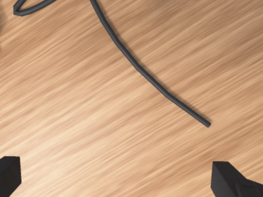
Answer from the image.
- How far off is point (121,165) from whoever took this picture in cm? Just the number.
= 25.7
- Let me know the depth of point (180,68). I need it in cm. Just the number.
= 24.2
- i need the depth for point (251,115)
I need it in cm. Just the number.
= 24.7
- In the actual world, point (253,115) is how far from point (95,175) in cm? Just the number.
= 16.0
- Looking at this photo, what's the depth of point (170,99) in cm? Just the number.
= 24.2
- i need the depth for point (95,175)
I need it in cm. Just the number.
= 26.0
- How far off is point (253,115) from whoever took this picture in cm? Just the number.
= 24.7
